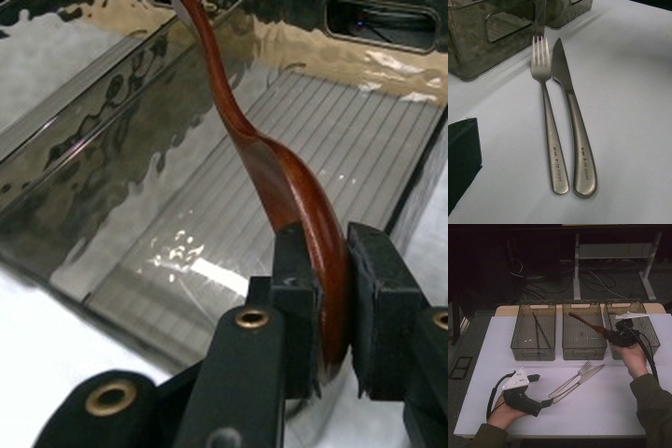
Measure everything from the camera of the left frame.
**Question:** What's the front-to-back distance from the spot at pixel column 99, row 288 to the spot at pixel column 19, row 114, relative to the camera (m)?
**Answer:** 0.12

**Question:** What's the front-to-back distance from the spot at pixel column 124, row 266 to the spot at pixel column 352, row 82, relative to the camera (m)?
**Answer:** 0.05

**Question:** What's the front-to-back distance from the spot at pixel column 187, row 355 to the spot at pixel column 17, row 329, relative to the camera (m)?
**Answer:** 0.04

